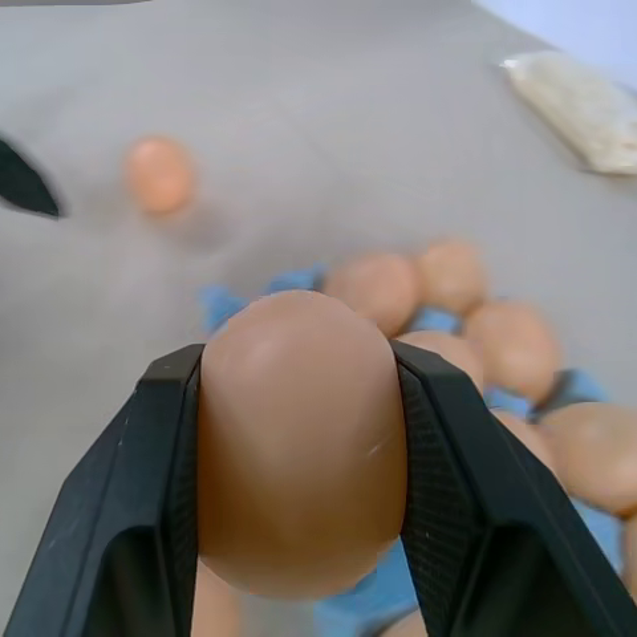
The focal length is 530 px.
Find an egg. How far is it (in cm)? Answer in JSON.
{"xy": [301, 437], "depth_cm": 7.4}
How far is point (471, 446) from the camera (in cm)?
6.4
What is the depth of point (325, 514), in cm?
7.5
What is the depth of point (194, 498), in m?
0.076
